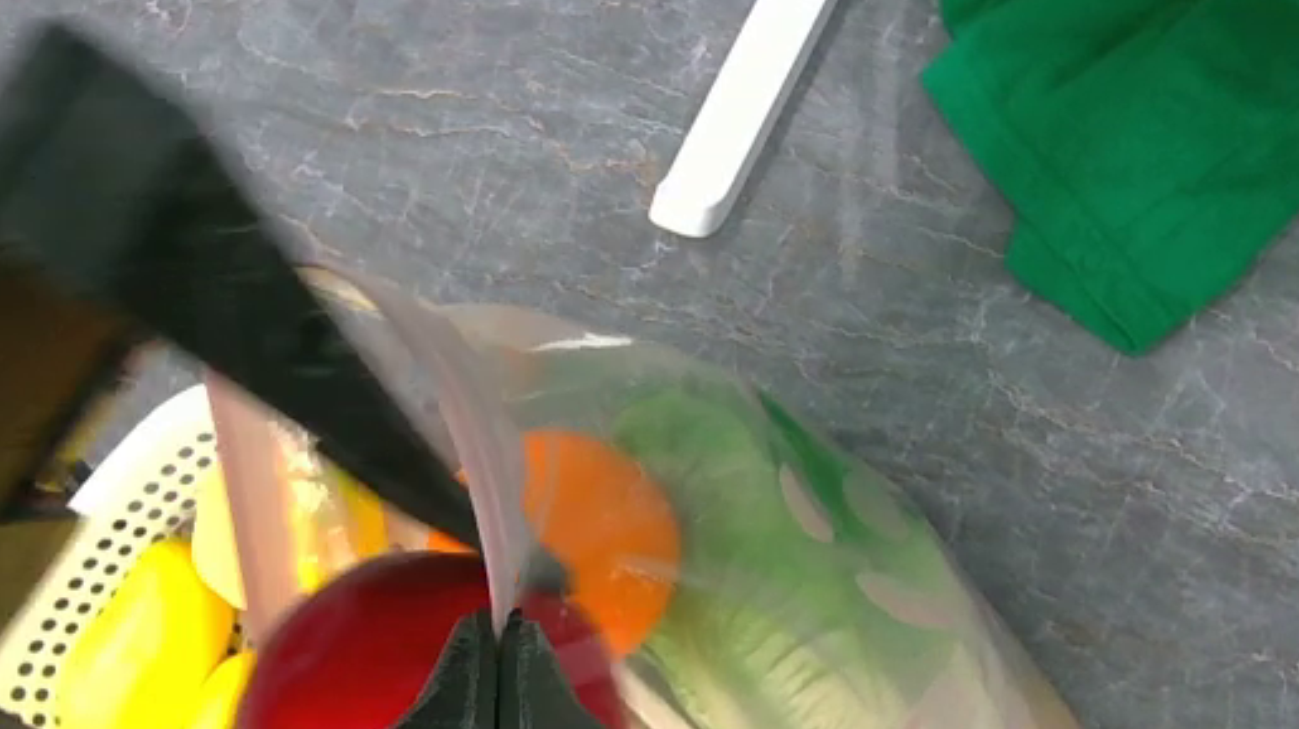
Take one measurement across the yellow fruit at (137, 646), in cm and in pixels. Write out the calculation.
Physical size ≈ 5.6 cm
Endpoints: (100, 619), (197, 691)
Size in the image = √((197 − 100)² + (691 − 619)²) = 121 px
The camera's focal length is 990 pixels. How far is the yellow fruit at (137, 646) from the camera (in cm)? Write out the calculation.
Depth = focal length × physical size / size in the image = 990 × 5.6 / 121 = 45.8 cm
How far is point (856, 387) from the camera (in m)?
0.427
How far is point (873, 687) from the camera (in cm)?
26.9
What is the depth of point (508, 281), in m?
0.490
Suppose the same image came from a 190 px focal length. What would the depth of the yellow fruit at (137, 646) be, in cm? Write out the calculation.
Depth = focal length × physical size / size in the image = 190 × 5.6 / 121 = 8.8 cm
